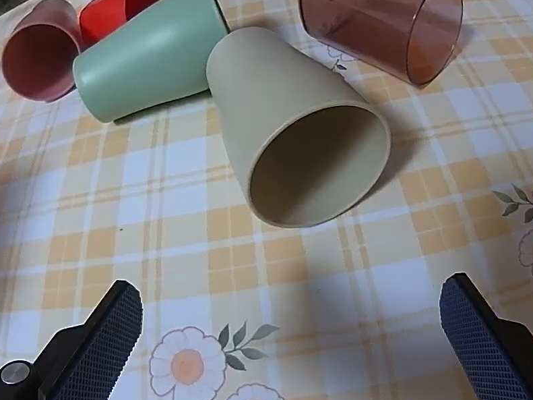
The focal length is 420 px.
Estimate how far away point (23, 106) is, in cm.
32.1
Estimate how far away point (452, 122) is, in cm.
23.5
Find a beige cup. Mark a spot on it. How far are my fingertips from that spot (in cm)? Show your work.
Where the fingertips would meet: pixel (289, 291), depth ≈ 12.9 cm
Beige cup: pixel (306, 144), depth ≈ 22.6 cm
Ahead = object depth - fingertip depth = 22.6 - 12.9 = 9.7 cm
Right of the fingertips ≈ 1.0 cm
Down from the fingertips ≈ -5.4 cm
Total distance = √(ahead² + right² + down²) = √(9.7² + 1.0² + (-5.4)²) = 11.1 cm
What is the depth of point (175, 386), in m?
0.171
